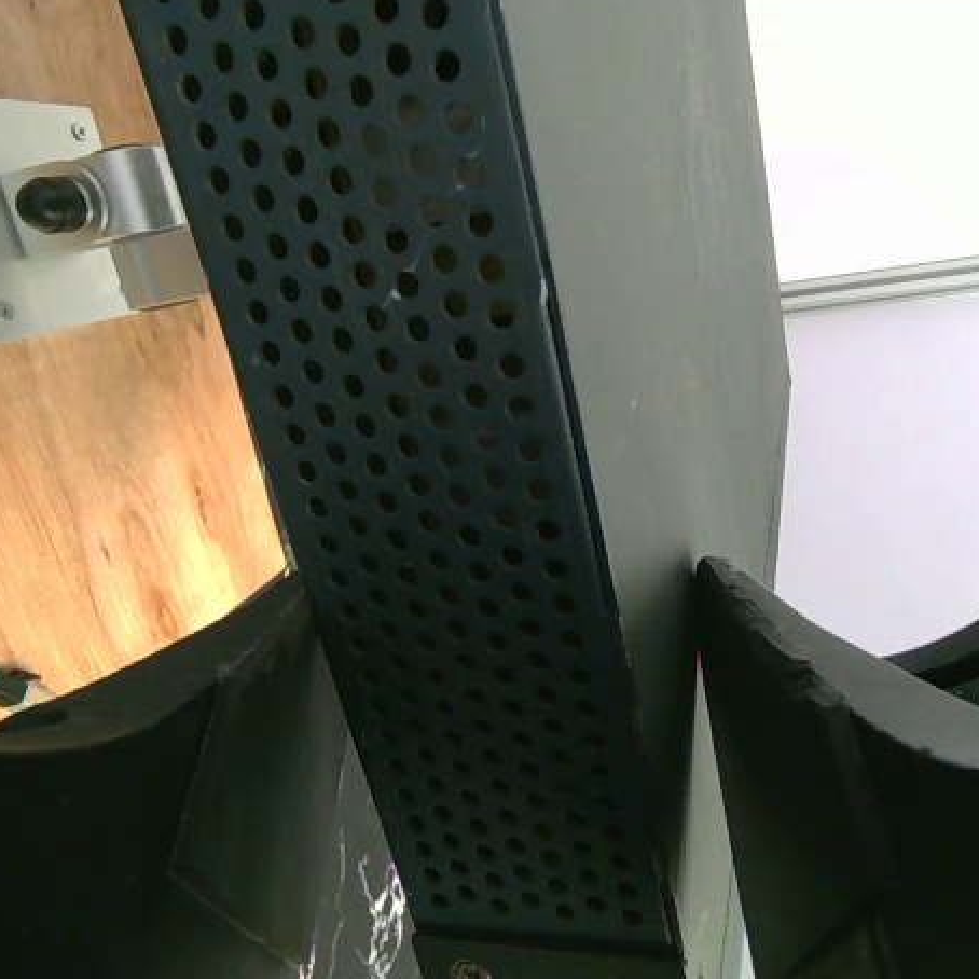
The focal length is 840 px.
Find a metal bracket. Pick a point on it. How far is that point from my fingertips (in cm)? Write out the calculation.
Where the fingertips would meet: pixel (531, 578), depth: about 14.9 cm
Metal bracket: pixel (33, 277), depth: about 36.9 cm
Ahead = object depth - fingertip depth = 36.9 - 14.9 = 22.0 cm
Right of the fingertips: about -22.4 cm
Down from the fingertips: about -10.4 cm
Distance = sqrt(ahead^2 + right^2 + down^2) = sqrt(22.0^2 + (-22.4)^2 + (-10.4)^2) = 33.1 cm
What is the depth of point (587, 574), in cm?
9.7
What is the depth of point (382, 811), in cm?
12.0
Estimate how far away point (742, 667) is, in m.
0.117
